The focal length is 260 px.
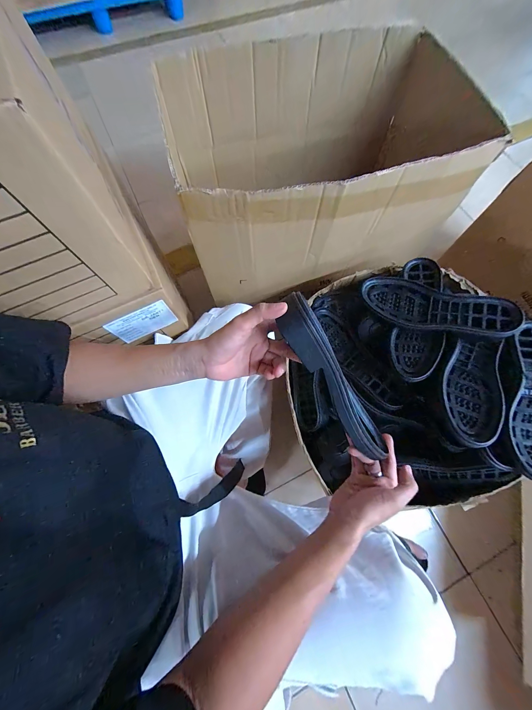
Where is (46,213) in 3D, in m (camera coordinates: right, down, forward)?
(-0.207, -0.133, 0.243)

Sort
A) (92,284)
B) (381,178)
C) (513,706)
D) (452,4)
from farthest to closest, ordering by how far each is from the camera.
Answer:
(452,4)
(513,706)
(381,178)
(92,284)

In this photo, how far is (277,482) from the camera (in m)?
0.735

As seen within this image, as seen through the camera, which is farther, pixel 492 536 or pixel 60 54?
pixel 60 54

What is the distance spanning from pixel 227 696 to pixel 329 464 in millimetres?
365

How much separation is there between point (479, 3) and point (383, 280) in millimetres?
2093

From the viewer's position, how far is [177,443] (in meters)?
0.418

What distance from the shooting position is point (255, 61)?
0.517 metres

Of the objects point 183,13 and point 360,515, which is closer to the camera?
point 360,515

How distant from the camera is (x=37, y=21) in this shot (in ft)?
4.147

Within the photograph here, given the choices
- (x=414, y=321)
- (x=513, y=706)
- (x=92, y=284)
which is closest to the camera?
(x=92, y=284)

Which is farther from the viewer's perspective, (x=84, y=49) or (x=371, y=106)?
(x=84, y=49)

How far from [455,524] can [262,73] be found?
49.88 inches

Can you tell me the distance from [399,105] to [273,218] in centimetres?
54.0

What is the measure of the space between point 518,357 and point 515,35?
81.33 inches

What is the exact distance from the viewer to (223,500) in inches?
15.89

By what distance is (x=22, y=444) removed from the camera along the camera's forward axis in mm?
204

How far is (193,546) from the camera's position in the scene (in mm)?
358

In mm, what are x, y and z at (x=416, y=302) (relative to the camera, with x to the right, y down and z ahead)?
(280, -96, 469)

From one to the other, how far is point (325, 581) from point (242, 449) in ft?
1.095

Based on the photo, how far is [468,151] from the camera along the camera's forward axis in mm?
400

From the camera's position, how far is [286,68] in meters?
0.548

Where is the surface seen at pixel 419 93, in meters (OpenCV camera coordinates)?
(0.370, -0.628, 0.604)
